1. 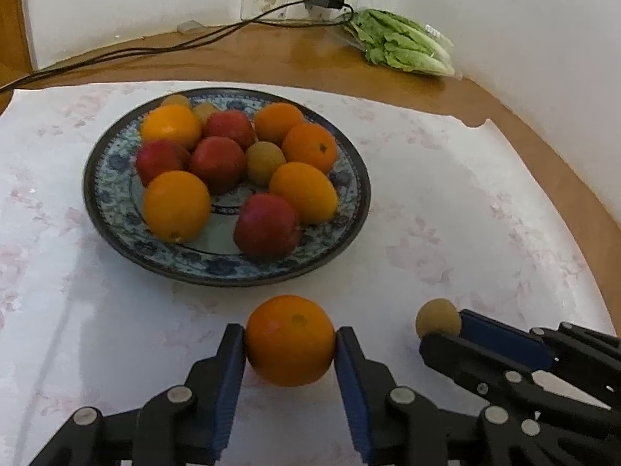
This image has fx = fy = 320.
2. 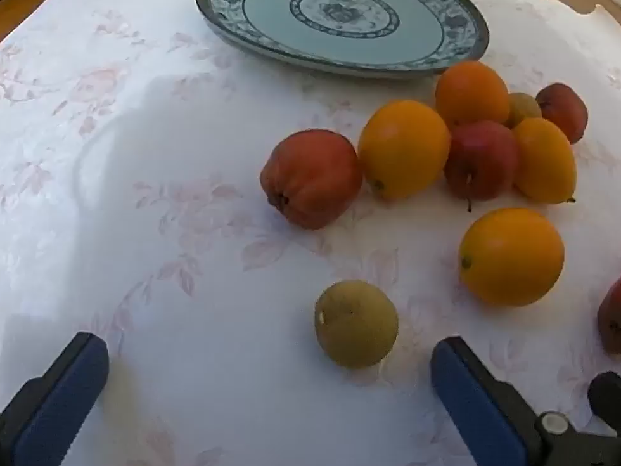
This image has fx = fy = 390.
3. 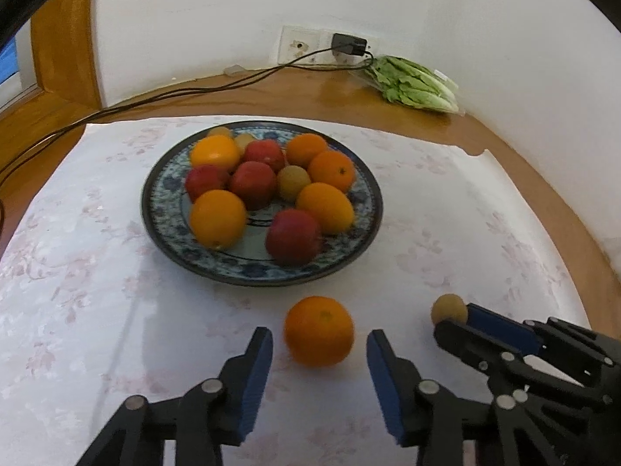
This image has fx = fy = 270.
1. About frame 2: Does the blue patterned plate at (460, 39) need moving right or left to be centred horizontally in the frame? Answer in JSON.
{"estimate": "left"}
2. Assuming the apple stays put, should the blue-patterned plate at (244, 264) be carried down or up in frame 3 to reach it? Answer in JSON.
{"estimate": "up"}
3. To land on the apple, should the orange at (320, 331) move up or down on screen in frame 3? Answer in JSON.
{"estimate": "up"}
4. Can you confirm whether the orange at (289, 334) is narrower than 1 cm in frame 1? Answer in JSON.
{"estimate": false}
